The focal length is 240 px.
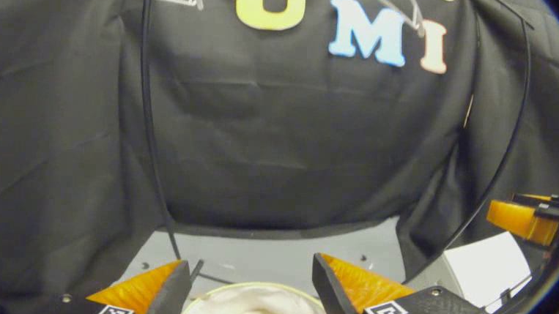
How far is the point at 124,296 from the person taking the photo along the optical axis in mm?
89

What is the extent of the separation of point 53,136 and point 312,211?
1.28 meters

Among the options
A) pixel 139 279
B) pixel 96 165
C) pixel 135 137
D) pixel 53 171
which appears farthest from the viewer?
pixel 135 137

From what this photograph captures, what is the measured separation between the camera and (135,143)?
1010 millimetres

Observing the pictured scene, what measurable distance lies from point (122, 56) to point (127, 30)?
0.15 meters

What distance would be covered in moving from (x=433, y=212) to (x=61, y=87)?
191.2 centimetres

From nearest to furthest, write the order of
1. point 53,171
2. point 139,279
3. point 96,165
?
point 139,279 → point 53,171 → point 96,165

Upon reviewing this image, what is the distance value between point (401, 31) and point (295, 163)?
0.89 m

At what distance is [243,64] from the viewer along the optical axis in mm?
877

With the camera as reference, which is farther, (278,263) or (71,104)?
(278,263)

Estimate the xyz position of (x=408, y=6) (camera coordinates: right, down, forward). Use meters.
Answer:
(0.668, -0.800, 0.773)

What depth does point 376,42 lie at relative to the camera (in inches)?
34.34

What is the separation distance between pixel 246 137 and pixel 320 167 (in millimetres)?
384

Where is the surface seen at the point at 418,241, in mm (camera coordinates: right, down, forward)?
(862, 575, 1152)

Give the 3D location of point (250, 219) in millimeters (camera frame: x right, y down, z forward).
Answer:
(-151, 383, 1215)

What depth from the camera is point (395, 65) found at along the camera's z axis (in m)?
0.90

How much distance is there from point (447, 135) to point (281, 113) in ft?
3.15

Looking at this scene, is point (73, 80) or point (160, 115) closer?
point (73, 80)

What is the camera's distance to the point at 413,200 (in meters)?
1.29

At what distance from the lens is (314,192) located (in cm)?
117.1

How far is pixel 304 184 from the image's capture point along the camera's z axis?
44.78 inches

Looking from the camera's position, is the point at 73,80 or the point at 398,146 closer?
the point at 73,80

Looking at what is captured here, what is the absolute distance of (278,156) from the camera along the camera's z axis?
1.04m
